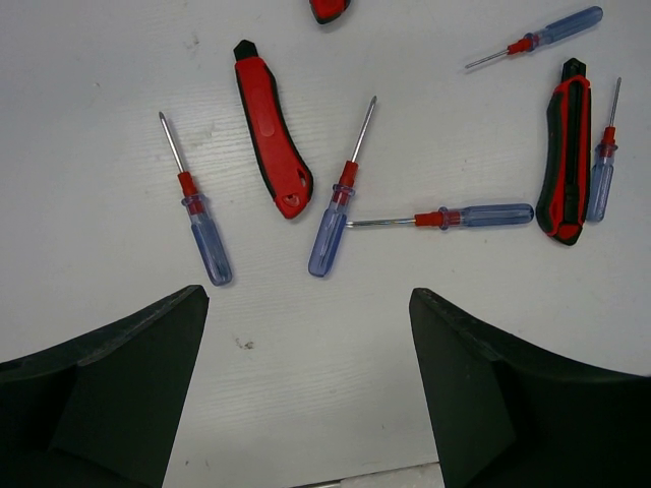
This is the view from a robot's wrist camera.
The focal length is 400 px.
Distance from the fingertips to the red utility knife at <273, 142>: 8.4 inches.
Lining my fingers up with the screwdriver takes a sideways move of 9.9 inches to the right.
To center on the red-black knife at <565, 153>, the arm must translate right.
The red-black knife at <565, 153> lies ahead of the gripper tips, along the gripper axis, by 7.8 inches.
Projected onto the approach axis, the distance from the fingertips to the screwdriver comes to 7.6 inches.
